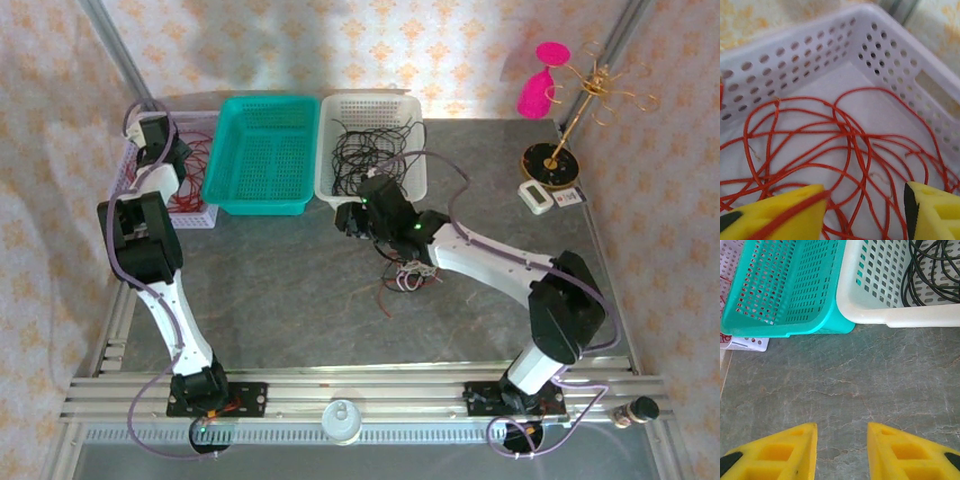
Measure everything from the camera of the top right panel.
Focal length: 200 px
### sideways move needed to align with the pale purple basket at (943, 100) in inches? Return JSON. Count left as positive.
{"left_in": -3.4}

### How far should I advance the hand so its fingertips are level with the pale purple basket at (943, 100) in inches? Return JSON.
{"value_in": 5.3}

